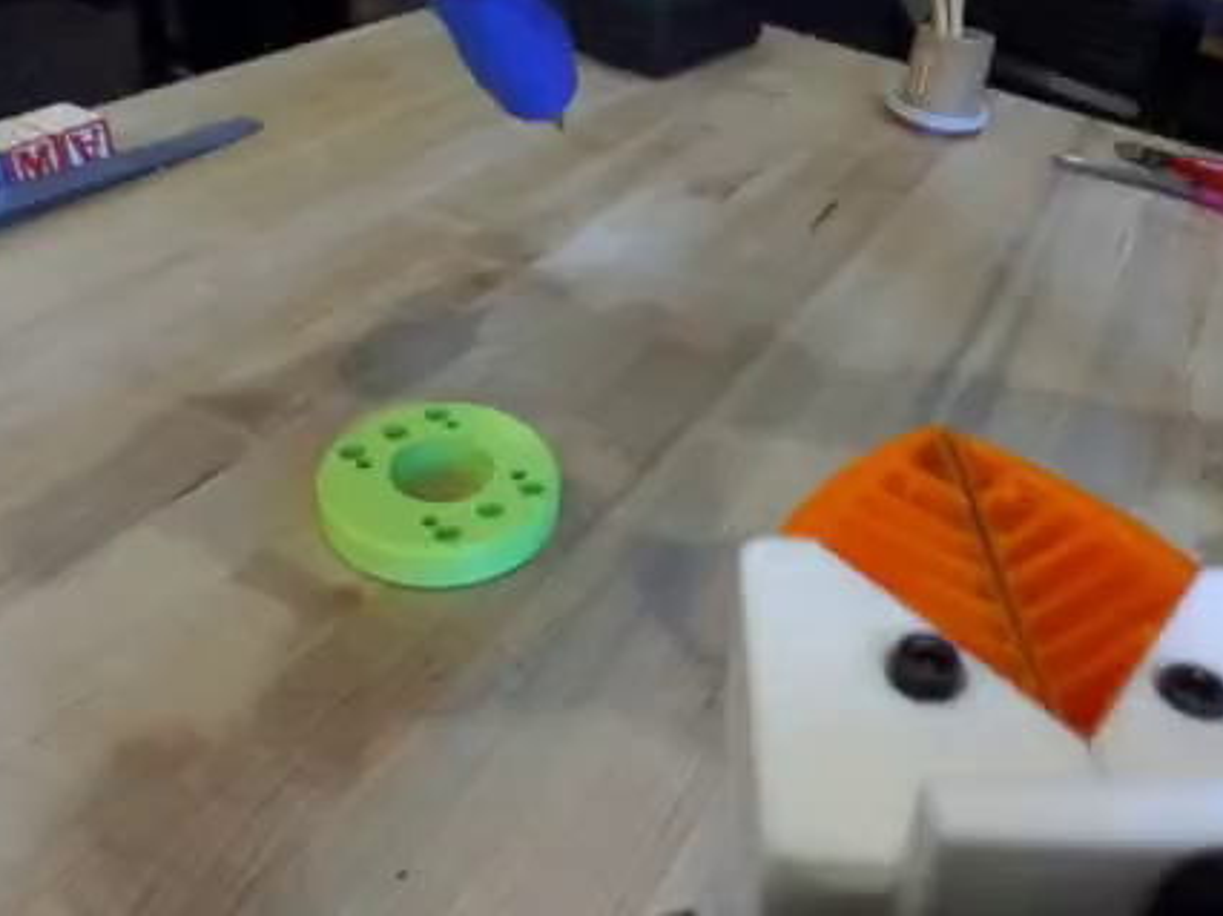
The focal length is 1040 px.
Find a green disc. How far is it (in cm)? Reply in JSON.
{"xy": [434, 472], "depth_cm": 40.8}
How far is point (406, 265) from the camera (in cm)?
54.3
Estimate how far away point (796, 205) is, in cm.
66.4
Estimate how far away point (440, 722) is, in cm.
32.6
